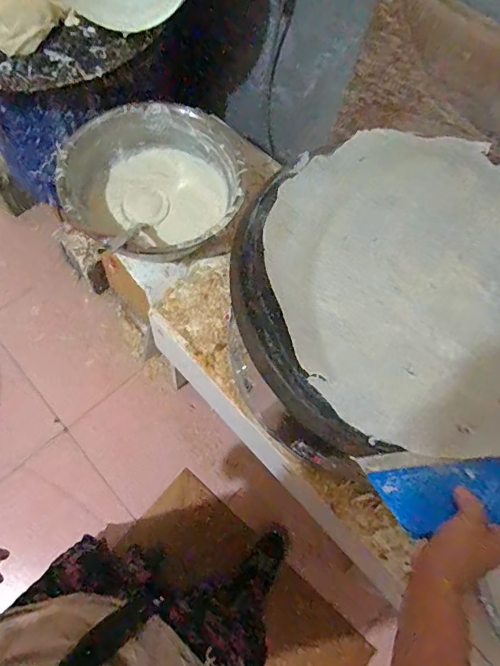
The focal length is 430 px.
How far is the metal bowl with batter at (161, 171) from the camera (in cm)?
95.2
